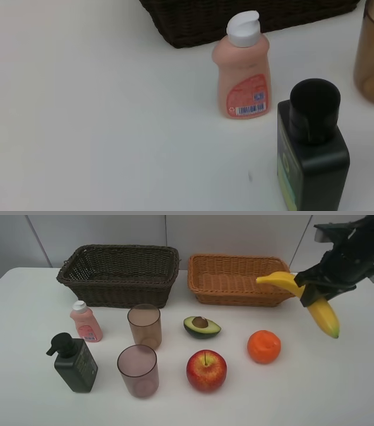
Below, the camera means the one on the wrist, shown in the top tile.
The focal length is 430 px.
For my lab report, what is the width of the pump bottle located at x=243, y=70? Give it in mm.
48 millimeters.
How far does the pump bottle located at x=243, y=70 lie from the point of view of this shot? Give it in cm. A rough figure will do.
40 centimeters.
